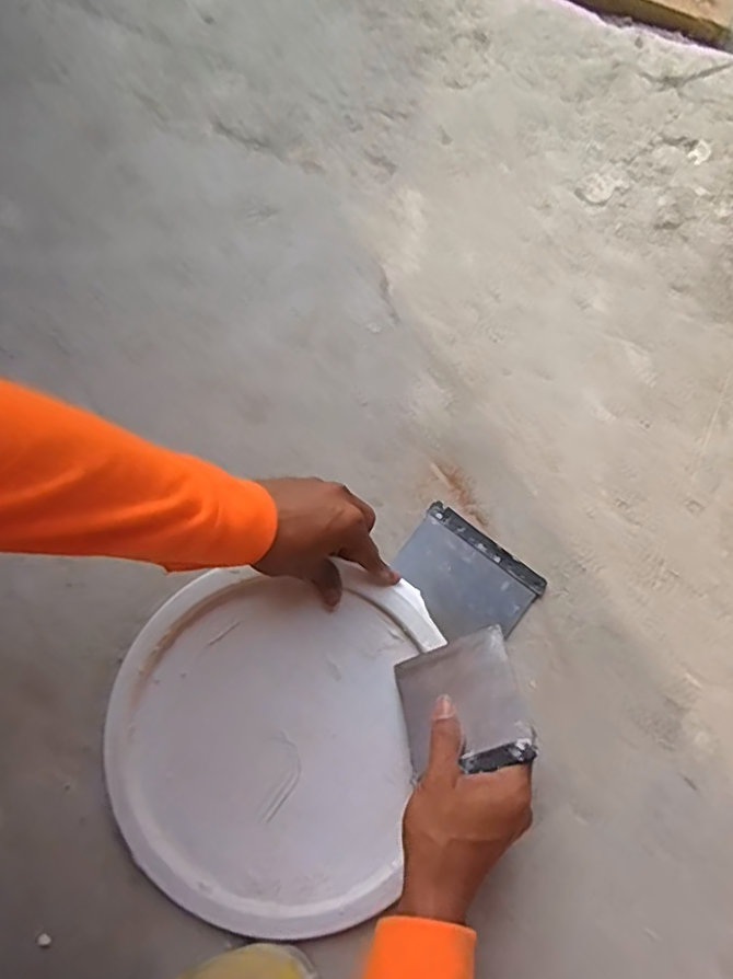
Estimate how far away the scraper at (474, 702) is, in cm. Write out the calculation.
Endpoints: (461, 637), (485, 773)
Actual size ≈ 10.8 cm
Apparent size = √((485 − 461)² + (773 − 637)²) = 138 px
Focal length ≈ 660 px
Distance from the camera = focal length × actual size / apparent size = 660 × 10.8 / 138 = 51.7 cm
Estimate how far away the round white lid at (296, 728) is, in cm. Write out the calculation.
Endpoints: (250, 569), (250, 938)
Actual size ≈ 30.8 cm
Apparent size = 938 − 569 = 369 px
Distance from the camera = focal length × actual size / apparent size = 660 × 30.8 / 369 = 55.1 cm
